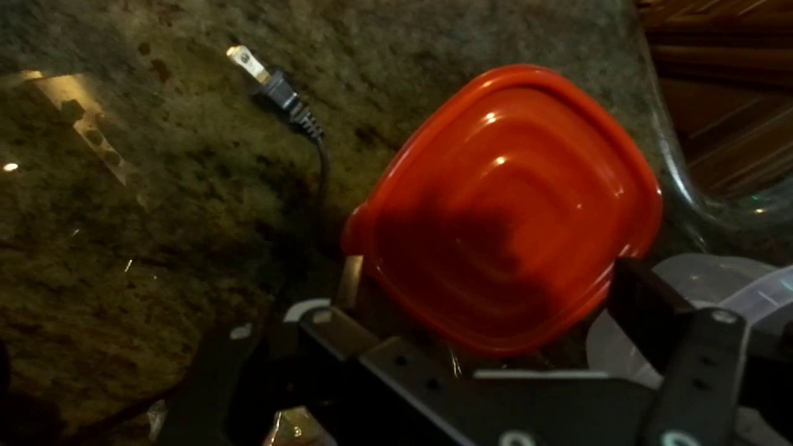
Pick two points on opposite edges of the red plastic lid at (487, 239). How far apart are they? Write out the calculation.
Physical size ≈ 15.6 cm
Opposite edges: (417, 318), (604, 110)
Apparent size = √((604 − 417)² + (318 − 110)²) = 280 px
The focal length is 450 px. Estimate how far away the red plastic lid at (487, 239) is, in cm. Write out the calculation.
Distance from the camera = focal length × physical size ÷ apparent size = 450 × 15.6 ÷ 280 = 25.1 cm
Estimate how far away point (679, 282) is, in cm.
26.7
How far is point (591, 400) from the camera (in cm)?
8.9
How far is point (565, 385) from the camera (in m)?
0.09
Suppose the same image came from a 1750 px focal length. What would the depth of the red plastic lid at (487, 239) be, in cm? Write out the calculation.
Distance from the camera = focal length × physical size ÷ apparent size = 1750 × 15.6 ÷ 280 = 97.5 cm
